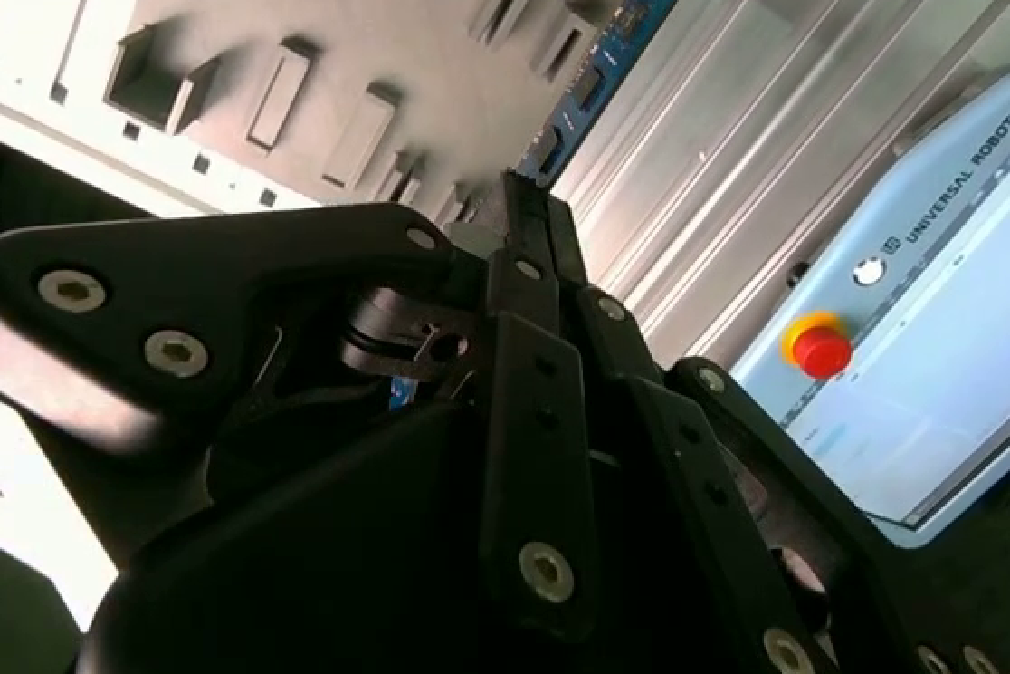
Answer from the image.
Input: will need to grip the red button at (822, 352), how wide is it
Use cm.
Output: 3.2 cm
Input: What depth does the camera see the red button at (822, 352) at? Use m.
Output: 0.388 m.
